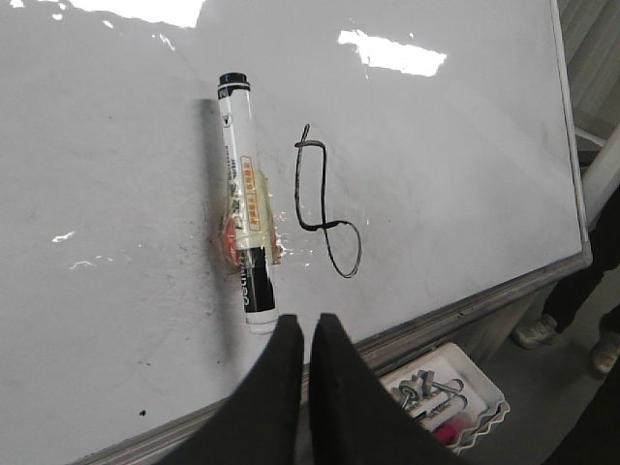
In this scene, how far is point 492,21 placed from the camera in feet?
1.505

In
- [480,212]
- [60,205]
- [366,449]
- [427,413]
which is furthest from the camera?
[427,413]

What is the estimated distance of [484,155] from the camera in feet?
1.417

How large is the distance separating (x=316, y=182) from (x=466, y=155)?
0.610 ft

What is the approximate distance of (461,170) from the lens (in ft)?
1.309

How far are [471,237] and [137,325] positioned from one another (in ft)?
0.959

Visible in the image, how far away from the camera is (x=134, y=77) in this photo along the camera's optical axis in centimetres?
20.3

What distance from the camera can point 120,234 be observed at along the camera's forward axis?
7.66 inches

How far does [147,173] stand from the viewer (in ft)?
0.669

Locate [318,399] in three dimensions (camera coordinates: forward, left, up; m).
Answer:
(0.096, -0.002, -0.037)

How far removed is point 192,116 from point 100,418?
0.431 ft

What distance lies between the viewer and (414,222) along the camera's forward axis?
0.344 m

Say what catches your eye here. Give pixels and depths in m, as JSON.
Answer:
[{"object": "whiteboard", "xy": [466, 166], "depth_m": 0.405}, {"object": "white marker", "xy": [246, 204], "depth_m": 0.212}]

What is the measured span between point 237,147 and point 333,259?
0.331 ft

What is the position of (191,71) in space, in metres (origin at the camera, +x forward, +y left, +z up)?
(0.222, 0.055, 0.066)

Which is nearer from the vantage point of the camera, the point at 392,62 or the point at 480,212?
the point at 392,62

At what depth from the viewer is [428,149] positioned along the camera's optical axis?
1.194 ft

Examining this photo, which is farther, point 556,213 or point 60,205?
point 556,213
